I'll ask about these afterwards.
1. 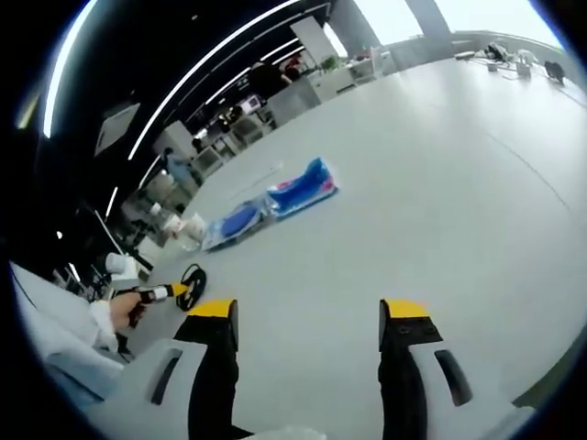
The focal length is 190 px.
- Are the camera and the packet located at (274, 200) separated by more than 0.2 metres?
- Yep.
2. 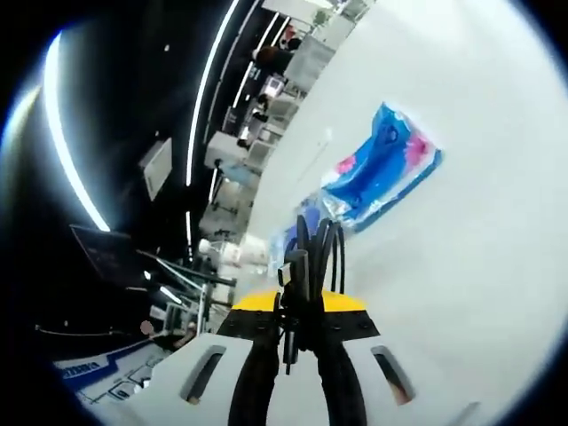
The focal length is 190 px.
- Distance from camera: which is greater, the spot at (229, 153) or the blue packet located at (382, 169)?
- The spot at (229, 153) sits farther back.
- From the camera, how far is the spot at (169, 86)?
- It's 2.344 metres away.
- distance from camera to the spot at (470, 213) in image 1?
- 0.158 metres.
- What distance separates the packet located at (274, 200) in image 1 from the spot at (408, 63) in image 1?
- About 1.361 metres, straight-line.
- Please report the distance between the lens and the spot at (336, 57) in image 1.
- Roughly 2.651 metres from the viewpoint.
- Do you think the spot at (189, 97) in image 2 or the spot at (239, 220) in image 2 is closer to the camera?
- The closer one is the spot at (189, 97) in image 2.
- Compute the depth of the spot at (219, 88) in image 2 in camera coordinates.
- Depth: 4.301 metres.
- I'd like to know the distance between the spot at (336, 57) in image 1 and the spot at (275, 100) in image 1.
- Around 2.360 metres.
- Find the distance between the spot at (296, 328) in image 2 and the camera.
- Close to 0.090 metres.
